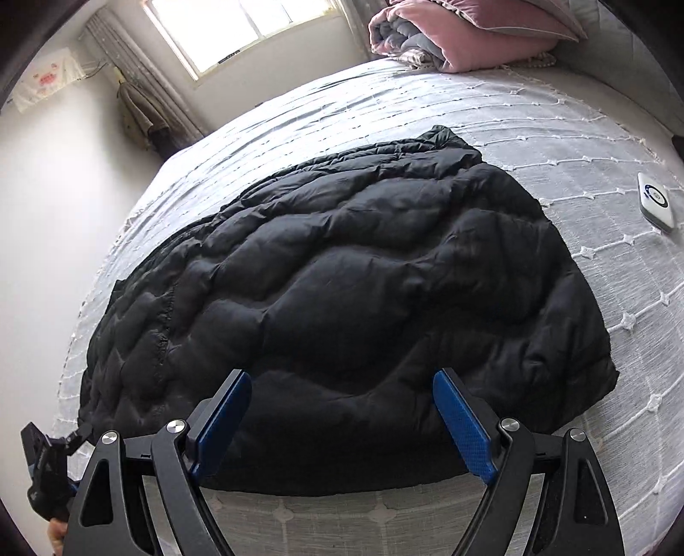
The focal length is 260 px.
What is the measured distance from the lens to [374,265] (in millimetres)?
129

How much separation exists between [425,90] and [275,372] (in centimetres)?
66.5

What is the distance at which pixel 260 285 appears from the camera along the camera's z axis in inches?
6.28

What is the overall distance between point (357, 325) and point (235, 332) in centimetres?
7.3

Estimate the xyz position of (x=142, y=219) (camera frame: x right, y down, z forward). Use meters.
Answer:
(-0.738, -0.306, 0.740)

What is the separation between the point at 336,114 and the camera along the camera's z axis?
51.8 centimetres

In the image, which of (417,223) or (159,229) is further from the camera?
(159,229)

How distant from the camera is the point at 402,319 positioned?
4.77 inches

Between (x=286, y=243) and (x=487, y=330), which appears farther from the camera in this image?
(x=286, y=243)

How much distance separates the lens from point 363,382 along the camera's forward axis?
125 millimetres

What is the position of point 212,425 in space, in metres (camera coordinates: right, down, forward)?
(-0.042, 0.040, 0.072)

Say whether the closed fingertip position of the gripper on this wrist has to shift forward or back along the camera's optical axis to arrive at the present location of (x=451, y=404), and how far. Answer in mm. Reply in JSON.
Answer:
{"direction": "back", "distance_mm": 40}

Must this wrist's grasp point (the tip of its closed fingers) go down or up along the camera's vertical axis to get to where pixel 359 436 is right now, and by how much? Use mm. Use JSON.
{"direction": "down", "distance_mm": 27}

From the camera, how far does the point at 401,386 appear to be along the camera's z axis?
119mm

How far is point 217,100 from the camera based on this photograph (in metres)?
1.627

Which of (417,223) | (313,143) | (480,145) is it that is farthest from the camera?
(313,143)

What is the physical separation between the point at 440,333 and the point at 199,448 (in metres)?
0.107

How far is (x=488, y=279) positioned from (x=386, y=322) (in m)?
0.053

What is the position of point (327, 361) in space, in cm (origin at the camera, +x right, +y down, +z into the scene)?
(-0.7, 3.0, 13.0)

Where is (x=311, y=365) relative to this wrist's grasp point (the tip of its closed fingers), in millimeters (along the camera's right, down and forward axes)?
(-17, -4, 4)

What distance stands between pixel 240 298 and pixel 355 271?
0.080 m

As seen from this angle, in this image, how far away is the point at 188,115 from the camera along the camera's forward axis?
5.237 ft

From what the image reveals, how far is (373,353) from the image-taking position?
0.124m

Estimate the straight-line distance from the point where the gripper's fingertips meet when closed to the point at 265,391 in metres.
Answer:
0.045

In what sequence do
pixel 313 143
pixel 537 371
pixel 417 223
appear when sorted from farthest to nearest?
pixel 313 143
pixel 417 223
pixel 537 371

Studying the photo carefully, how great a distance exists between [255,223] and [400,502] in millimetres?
218

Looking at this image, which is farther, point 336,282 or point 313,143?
point 313,143
